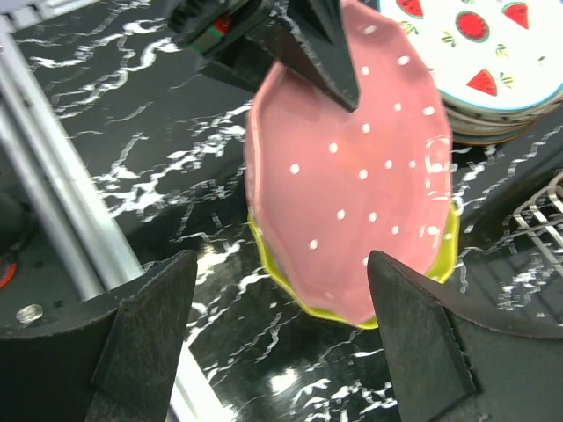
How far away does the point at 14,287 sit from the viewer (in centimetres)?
29.2

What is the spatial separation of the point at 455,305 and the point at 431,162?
0.211m

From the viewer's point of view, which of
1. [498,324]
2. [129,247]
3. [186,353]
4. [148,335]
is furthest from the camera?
[129,247]

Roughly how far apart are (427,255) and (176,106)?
11.33 inches

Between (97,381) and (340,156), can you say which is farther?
(340,156)

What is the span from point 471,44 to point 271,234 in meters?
0.314

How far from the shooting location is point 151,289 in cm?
10.1

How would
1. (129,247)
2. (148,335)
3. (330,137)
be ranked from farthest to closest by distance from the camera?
1. (129,247)
2. (330,137)
3. (148,335)

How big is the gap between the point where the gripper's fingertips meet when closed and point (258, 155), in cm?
5.3

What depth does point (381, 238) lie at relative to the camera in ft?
0.792

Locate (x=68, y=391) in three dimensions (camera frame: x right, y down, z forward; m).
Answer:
(-0.040, 0.033, 0.063)

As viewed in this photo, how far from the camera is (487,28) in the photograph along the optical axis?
0.351 metres

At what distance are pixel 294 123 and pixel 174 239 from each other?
185 mm

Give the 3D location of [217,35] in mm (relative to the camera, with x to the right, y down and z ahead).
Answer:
(-30, -81, 154)

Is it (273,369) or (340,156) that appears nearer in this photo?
(340,156)

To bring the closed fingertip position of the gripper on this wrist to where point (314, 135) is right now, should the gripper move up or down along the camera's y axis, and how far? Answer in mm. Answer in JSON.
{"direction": "up", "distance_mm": 65}

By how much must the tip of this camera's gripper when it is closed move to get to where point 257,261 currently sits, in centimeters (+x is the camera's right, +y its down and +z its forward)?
(-2.4, 2.4, 17.2)

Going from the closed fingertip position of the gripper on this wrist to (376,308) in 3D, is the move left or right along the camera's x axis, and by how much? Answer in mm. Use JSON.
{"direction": "right", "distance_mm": 38}

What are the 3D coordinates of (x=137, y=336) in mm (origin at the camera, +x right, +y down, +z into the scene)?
(-39, 33, 92)

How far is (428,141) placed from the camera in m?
0.271

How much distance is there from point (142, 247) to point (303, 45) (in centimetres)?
24.1

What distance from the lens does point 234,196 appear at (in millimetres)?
340

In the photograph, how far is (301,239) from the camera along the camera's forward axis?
0.193 metres

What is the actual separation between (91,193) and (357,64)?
0.267m

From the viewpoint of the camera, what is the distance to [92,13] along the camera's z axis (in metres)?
0.397

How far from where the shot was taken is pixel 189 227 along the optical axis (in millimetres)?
326

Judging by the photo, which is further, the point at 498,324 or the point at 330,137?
the point at 330,137
